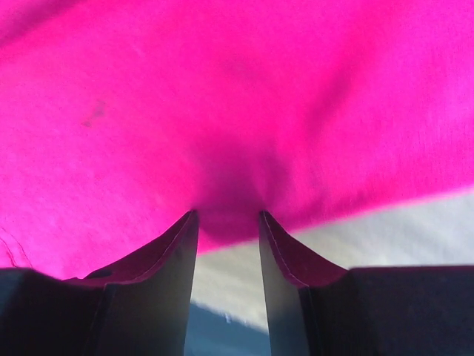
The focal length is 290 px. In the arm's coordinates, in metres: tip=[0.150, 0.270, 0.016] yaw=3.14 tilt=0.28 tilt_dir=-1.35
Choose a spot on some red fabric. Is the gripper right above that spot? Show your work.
Red fabric: at (221, 96)
Spot straight below the gripper: (228, 209)
Error right in the picture ≈ -0.001 m
Error up in the picture ≈ 0.060 m
Picture right, in the arm's axes = (cos(yaw), sin(yaw)) = (cos(3.14), sin(3.14)) = (-1.000, 0.002)
Picture up, in the arm's axes = (-sin(yaw), cos(yaw)) = (-0.002, -1.000)
Move = error right × picture right + error up × picture up = -0.001 × (-1.000, 0.002) + 0.060 × (-0.002, -1.000) = (0.001, -0.060) m
Goal = tip + move = (0.150, 0.270) + (0.001, -0.060) = (0.151, 0.210) m
Length of the move = √(0.001² + (-0.060)²) = 0.060 m
Lined up (within 0.02 m)? 0.060 ≥ 0.02, so no
